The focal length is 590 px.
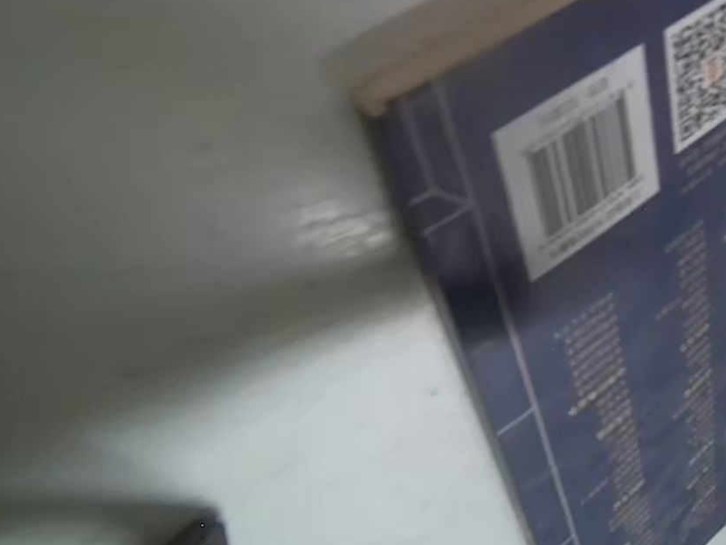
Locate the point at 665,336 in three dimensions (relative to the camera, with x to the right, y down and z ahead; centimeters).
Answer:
(7.2, 1.5, 13.1)

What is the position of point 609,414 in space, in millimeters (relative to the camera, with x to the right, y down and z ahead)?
(59, 32, 134)

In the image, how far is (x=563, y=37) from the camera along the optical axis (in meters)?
0.087

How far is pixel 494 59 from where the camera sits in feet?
0.274

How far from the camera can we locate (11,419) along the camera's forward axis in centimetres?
8.8

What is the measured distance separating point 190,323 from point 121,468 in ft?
0.072

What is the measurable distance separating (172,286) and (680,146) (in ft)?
0.308

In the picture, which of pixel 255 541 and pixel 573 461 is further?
pixel 573 461

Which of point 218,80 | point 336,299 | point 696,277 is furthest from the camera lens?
point 696,277

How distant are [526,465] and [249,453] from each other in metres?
0.059

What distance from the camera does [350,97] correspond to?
0.087 m

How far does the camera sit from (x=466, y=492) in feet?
0.448

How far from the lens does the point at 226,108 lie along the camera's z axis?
3.18 inches

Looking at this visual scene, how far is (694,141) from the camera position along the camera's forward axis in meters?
0.109

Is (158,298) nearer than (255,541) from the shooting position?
Yes

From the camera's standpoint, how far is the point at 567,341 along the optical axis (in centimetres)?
11.7

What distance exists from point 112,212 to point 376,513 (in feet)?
0.249

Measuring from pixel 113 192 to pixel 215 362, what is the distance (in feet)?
0.092

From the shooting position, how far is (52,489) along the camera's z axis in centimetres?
9.4

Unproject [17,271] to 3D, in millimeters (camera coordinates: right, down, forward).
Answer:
(-38, -1, 80)

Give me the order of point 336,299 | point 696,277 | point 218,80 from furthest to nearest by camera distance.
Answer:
point 696,277 > point 336,299 > point 218,80

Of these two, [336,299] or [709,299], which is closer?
[336,299]
